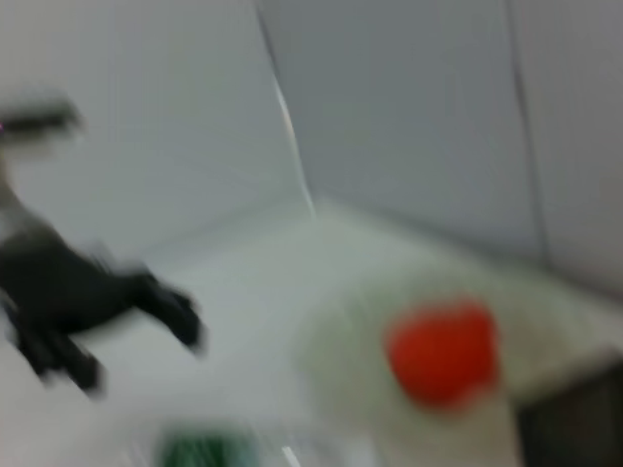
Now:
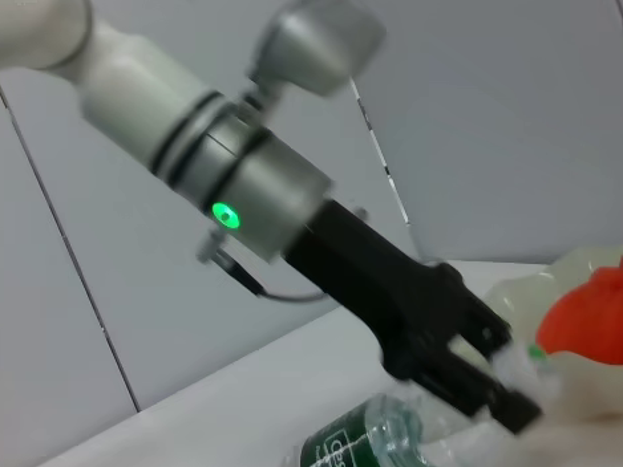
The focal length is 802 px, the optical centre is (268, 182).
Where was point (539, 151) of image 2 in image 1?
[415, 136]
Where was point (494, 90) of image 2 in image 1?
[384, 71]
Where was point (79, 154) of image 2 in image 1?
out of view
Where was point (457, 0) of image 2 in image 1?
out of view
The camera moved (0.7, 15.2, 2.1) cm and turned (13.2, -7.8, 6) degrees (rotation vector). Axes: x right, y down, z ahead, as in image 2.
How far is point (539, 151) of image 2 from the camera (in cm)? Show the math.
Match in image 1: (415, 136)
Lens distortion: small
With the camera's turn undone = (415, 136) rotated by (-13.2, 7.8, -6) degrees = (538, 302)
Shift in y = 302 − 151 = 151 px
Pixels from centre = 302 − 182 = 120 px
Depth = (focal length × move down − pixels from centre × move ahead) / shift = (802 × 15.2 − 120 × 2.1) / 151 = (12190.4 − 252) / 151 = 11938.4 / 151 = 79.1 cm
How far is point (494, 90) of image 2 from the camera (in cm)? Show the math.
Match in image 1: (384, 71)
Lens distortion: small
With the camera's turn undone = (384, 71) rotated by (-13.2, 7.8, -6) degrees = (495, 238)
Shift in y = 238 − 90 = 148 px
Pixels from centre = 238 − 182 = 56 px
Depth = (focal length × move down − pixels from centre × move ahead) / shift = (802 × 15.2 − 56 × 2.1) / 148 = (12190.4 − 117.6) / 148 = 12072.8 / 148 = 81.6 cm
